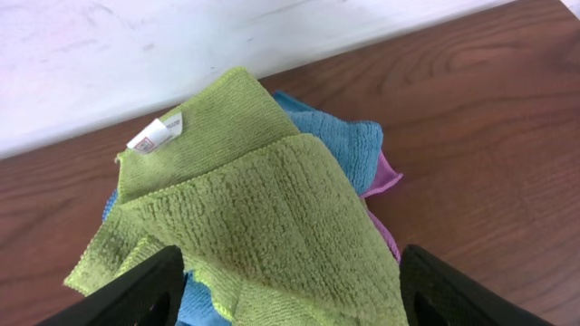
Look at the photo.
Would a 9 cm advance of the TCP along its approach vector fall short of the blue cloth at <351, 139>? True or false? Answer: true
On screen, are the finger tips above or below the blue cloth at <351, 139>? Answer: In the frame, the finger tips are below the blue cloth at <351, 139>.
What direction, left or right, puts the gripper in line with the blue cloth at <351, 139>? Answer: Hmm, right.
